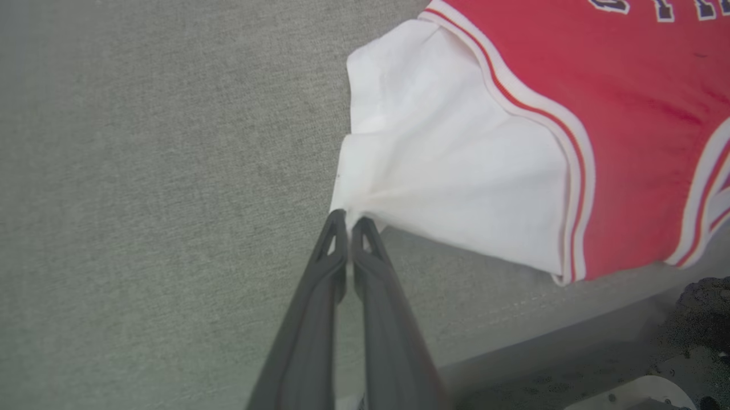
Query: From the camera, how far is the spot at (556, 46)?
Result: 14.7 cm
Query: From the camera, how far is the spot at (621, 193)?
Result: 12.9 cm
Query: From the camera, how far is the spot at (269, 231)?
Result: 13.4 cm
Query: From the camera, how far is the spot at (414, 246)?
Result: 13.4 cm
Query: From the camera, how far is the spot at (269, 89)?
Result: 14.9 cm
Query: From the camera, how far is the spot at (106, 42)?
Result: 16.7 cm
